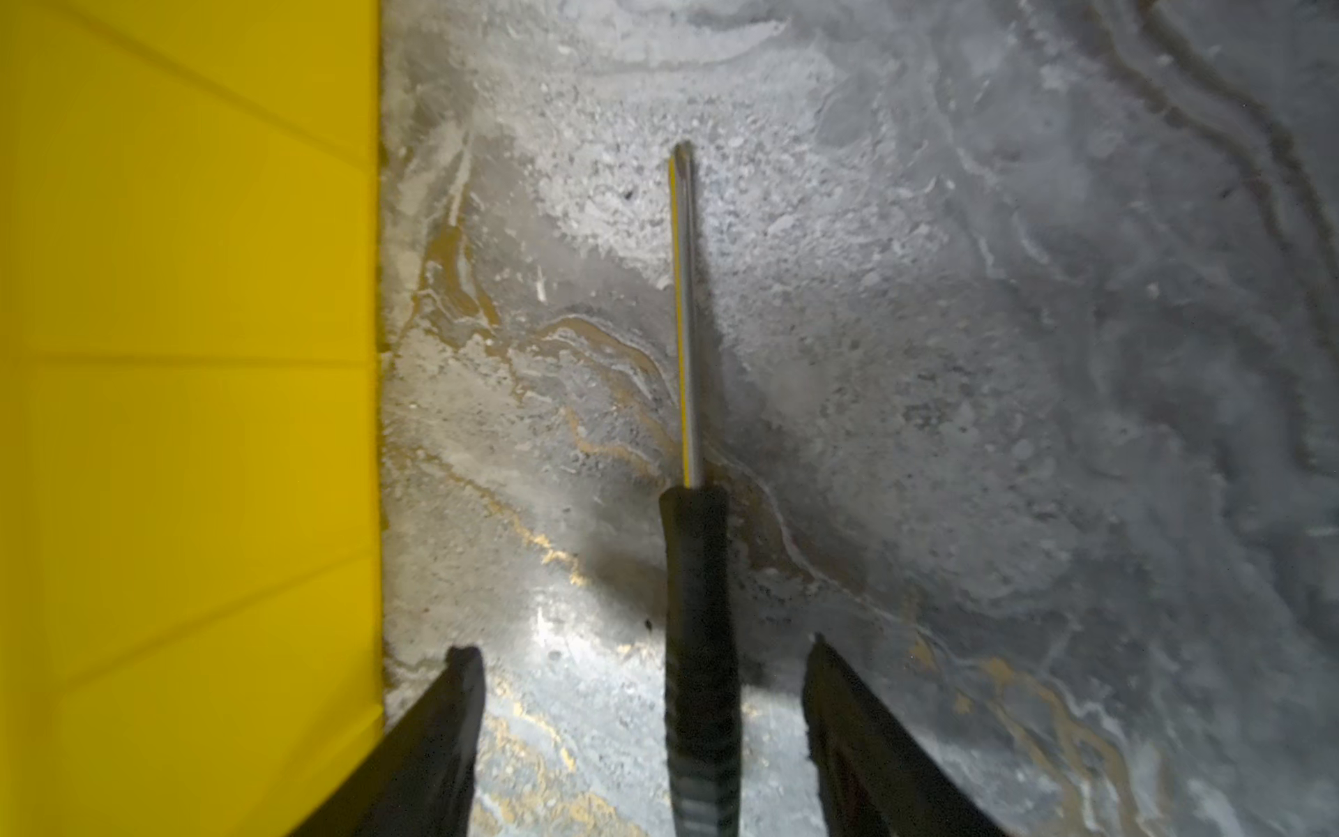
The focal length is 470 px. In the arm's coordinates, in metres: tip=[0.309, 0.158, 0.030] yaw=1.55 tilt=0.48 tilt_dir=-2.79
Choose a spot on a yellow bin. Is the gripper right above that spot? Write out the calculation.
Yellow bin: at (180, 363)
Spot straight below the gripper: (666, 663)
Gap right in the image ≈ -0.081 m
Gap up in the image ≈ 0.058 m
Image right, in the arm's axes = (cos(yaw), sin(yaw)) = (cos(1.55), sin(1.55)) = (0.021, 1.000)
Image up, in the arm's axes = (-sin(yaw), cos(yaw)) = (-1.000, 0.021)
Move = gap right × image right + gap up × image up = -0.081 × (0.021, 1.000) + 0.058 × (-1.000, 0.021) = (-0.060, -0.080) m
Goal = tip + move = (0.309, 0.158) + (-0.060, -0.080) = (0.249, 0.078) m
Length of the move = √((-0.060)² + (-0.080)²) = 0.100 m
Lined up (within 0.02 m)? 0.100 ≥ 0.02, so no
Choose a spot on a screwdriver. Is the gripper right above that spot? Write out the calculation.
Screwdriver: at (694, 550)
Spot straight below the gripper: (666, 663)
Gap right in the image ≈ 0.007 m
Gap up in the image ≈ 0.023 m
Image right, in the arm's axes = (cos(yaw), sin(yaw)) = (cos(1.55), sin(1.55)) = (0.021, 1.000)
Image up, in the arm's axes = (-sin(yaw), cos(yaw)) = (-1.000, 0.021)
Move = gap right × image right + gap up × image up = 0.007 × (0.021, 1.000) + 0.023 × (-1.000, 0.021) = (-0.023, 0.007) m
Goal = tip + move = (0.309, 0.158) + (-0.023, 0.007) = (0.286, 0.165) m
Length of the move = √((-0.023)² + 0.007²) = 0.024 m
Lined up (within 0.02 m)? 0.024 ≥ 0.02, so no
